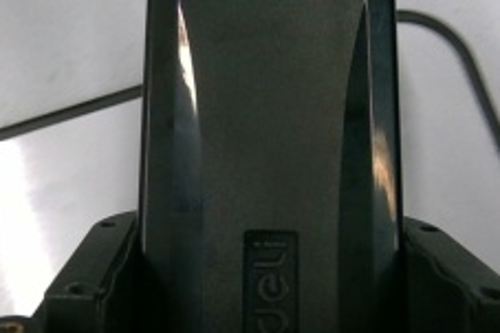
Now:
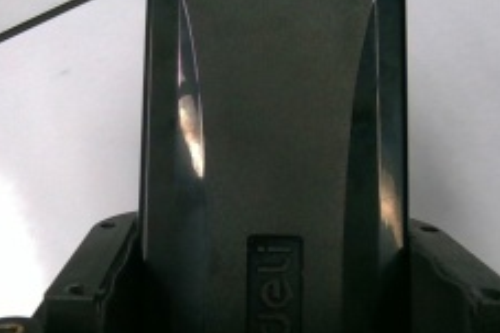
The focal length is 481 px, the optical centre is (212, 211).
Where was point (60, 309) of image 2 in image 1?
on the gripper
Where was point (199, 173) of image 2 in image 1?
moved
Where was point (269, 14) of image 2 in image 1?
moved
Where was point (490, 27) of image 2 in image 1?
out of view
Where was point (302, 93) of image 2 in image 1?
moved
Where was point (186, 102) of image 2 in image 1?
moved
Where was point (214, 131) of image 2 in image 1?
moved
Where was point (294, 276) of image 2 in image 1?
moved
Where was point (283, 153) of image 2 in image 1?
moved
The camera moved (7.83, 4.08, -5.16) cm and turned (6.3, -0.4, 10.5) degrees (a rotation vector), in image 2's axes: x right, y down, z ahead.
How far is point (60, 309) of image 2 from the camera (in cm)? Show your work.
Match in image 1: it moves with the camera, so can't triangulate
Estimated depth ≈ 6.2 cm
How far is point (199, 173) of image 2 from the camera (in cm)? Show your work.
Match in image 1: it moved, so can't triangulate
Estimated depth ≈ 7.9 cm
